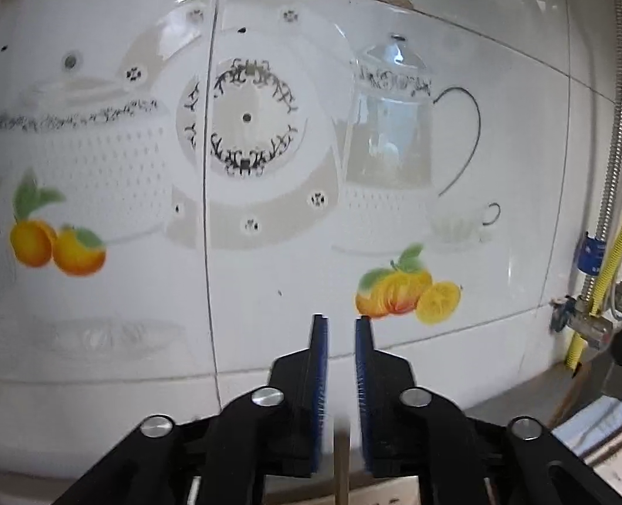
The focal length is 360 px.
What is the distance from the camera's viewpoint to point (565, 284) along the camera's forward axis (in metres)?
0.34

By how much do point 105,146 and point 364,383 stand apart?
0.17 meters

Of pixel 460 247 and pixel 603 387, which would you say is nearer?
pixel 460 247

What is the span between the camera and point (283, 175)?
204 mm

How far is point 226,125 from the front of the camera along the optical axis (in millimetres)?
185

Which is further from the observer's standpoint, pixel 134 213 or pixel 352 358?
pixel 352 358

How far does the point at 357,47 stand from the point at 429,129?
0.247 ft

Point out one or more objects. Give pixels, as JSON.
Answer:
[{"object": "blurred pale stick", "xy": [342, 471]}]

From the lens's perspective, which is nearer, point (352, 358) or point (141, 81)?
point (141, 81)

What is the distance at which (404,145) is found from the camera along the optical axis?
224 mm

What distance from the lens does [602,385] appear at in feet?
1.51

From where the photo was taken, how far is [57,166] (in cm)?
15.9

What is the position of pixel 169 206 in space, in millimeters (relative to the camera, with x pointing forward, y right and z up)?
(188, -78, 25)

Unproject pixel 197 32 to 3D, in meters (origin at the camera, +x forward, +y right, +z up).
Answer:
(0.163, -0.064, 0.117)

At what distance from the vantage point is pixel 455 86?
0.22 meters

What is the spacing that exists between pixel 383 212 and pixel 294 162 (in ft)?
0.23

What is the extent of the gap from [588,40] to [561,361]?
417 millimetres

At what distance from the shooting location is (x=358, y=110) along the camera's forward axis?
0.677 feet
